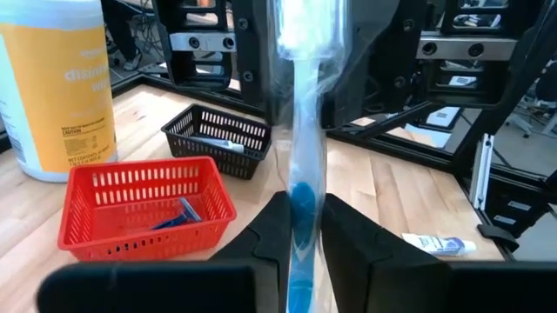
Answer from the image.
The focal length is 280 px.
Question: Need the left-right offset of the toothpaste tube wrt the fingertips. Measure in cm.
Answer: Right: 21.3 cm

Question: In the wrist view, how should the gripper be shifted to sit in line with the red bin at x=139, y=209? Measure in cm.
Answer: Left: 18.2 cm, down: 11.7 cm

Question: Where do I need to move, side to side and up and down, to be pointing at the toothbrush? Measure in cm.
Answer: Left: 0.2 cm, up: 3.1 cm

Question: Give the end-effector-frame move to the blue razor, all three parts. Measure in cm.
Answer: Left: 12.1 cm, down: 11.7 cm, forward: 19.6 cm

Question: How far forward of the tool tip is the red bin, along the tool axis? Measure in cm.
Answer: 20.2 cm

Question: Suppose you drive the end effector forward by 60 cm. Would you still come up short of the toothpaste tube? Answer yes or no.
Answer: No

